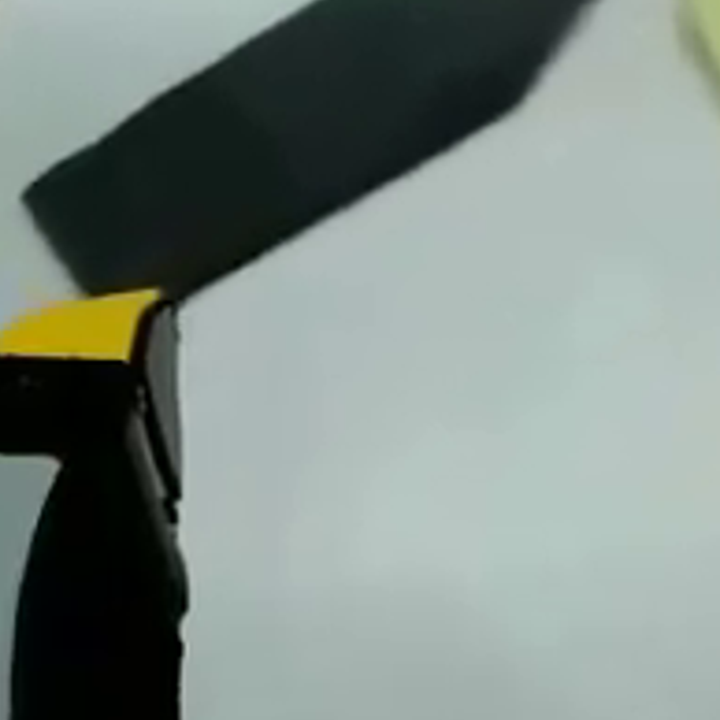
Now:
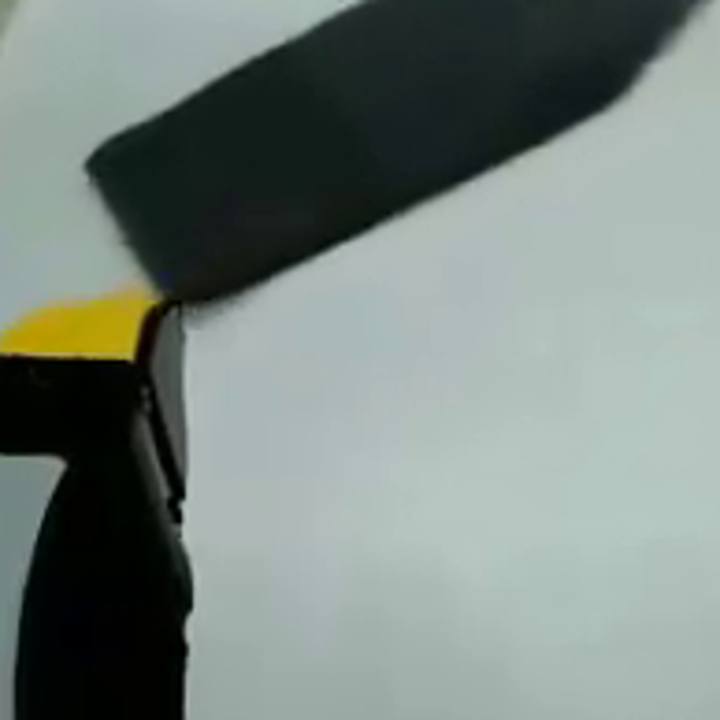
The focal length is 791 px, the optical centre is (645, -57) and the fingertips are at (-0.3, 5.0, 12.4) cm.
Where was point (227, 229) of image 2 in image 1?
[158, 249]
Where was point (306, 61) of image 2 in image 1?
[229, 83]
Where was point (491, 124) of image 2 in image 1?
[392, 138]
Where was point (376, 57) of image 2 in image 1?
[290, 77]
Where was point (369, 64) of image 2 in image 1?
[284, 84]
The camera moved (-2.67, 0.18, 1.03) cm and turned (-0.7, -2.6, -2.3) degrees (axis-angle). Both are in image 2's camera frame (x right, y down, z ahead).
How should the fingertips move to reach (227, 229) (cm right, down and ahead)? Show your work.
Same point in image 1: (158, 249)
Lens distortion: too large to triangulate
Estimated depth ≈ 20.9 cm
Right of the camera ≈ -12.9 cm
Down from the camera ≈ 8.9 cm
From the fingertips = (right, down, depth) - fingertips = (-12.9, 8.9, 20.9) - (-0.3, 5.0, 12.4) = (-12.6, 3.9, 8.5) cm
Would the fingertips close on that exact spot? no
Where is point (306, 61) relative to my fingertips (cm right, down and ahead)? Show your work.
Same point in image 1: (229, 83)
Lens distortion: too large to triangulate
Estimated depth ≈ 27.6 cm
Right of the camera ≈ -12.8 cm
Down from the camera ≈ 4.4 cm
From the fingertips = (right, down, depth) - fingertips = (-12.8, 4.4, 27.6) - (-0.3, 5.0, 12.4) = (-12.5, -0.6, 15.2) cm
Would the fingertips close on that exact spot? no
